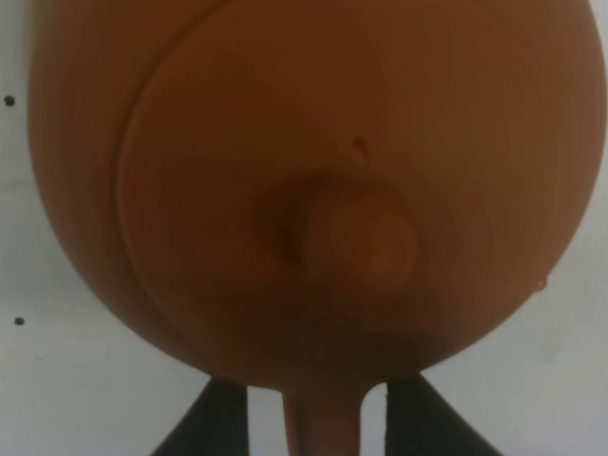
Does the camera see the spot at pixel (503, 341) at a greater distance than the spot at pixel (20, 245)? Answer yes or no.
Yes
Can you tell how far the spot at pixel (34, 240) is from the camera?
Around 6.4 inches
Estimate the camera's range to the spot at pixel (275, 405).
Around 8.0 inches
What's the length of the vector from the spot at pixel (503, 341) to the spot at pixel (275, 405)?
Around 2.8 inches
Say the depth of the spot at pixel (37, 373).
Around 7.3 inches
